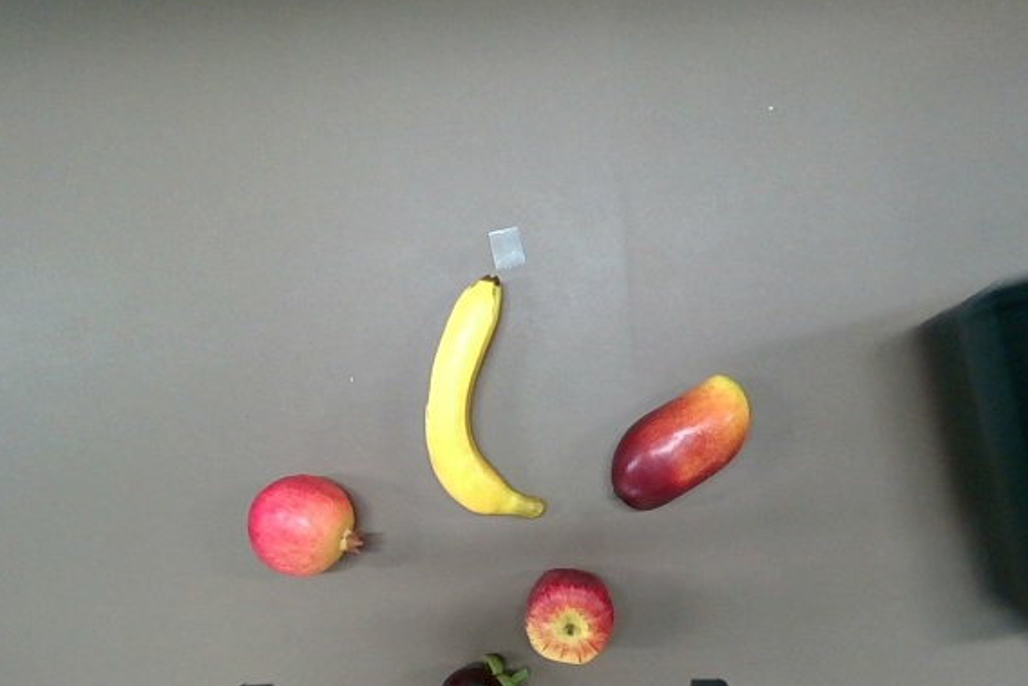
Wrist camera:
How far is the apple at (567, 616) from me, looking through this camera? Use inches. 20.3 in
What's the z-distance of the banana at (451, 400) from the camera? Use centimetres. 53.1 cm
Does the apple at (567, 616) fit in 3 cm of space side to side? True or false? false
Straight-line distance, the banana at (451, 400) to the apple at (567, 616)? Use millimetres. 182 mm
